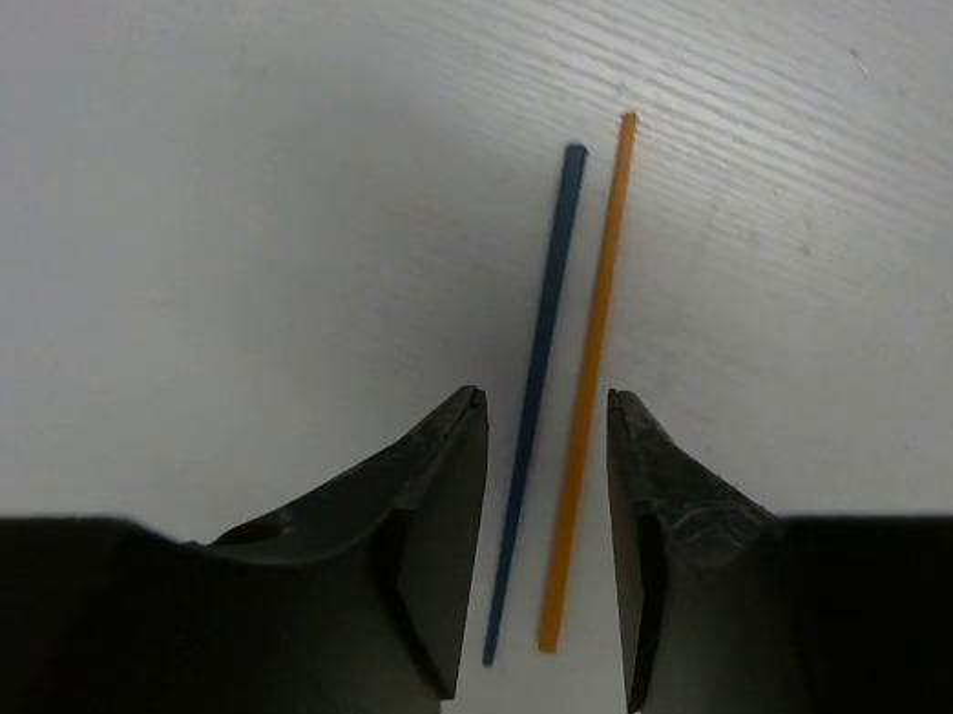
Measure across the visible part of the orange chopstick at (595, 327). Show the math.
Real size ≈ 19.0 cm
Edge pixels: (546, 651), (628, 111)
Size in the image = sqrt((628 - 546)^2 + (651 - 111)^2) = 546 px
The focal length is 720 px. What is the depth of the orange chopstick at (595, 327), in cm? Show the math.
Distance = focal length * real size / size in the image = 720 * 19.0 / 546 = 25.1 cm
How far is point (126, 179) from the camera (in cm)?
22.6
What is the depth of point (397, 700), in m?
0.072
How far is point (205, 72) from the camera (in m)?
0.218
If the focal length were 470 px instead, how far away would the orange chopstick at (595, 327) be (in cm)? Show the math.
Distance = focal length * real size / size in the image = 470 * 19.0 / 546 = 16.4 cm
